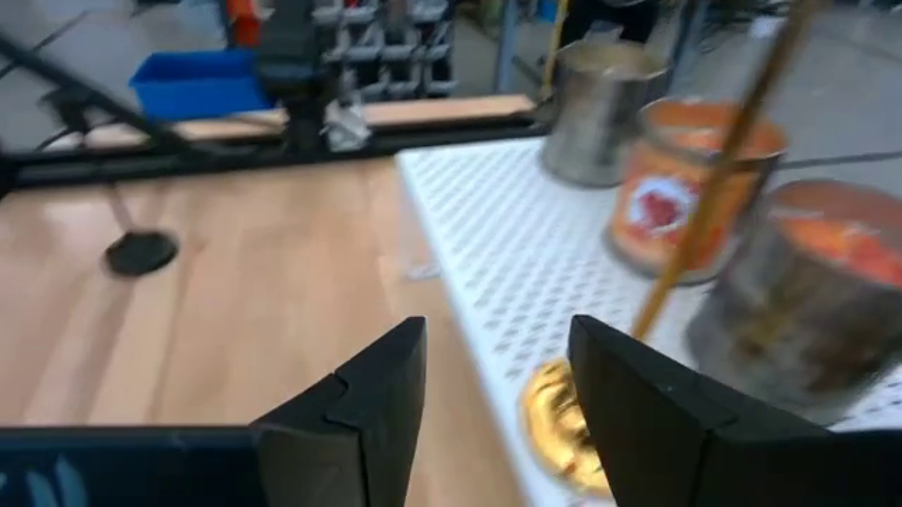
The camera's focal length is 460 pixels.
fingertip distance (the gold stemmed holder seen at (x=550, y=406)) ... 4.3 in
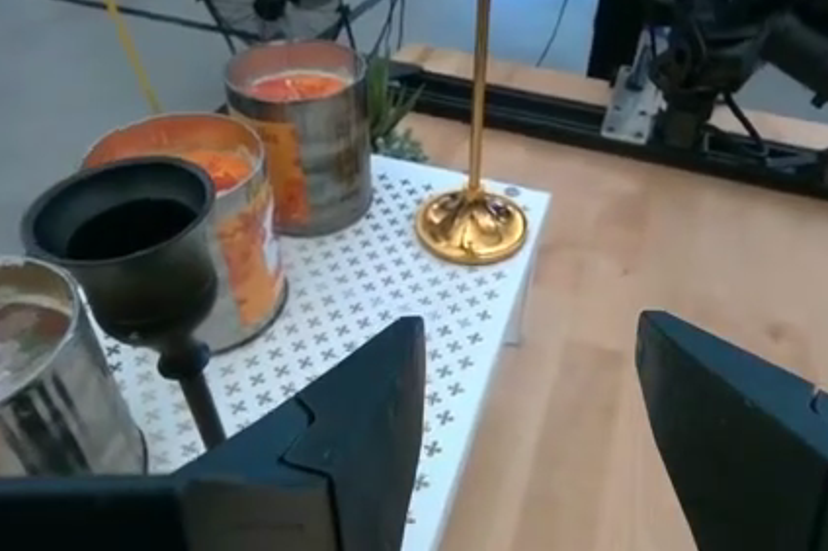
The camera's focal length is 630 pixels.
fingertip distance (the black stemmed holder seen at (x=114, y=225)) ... 3.2 in
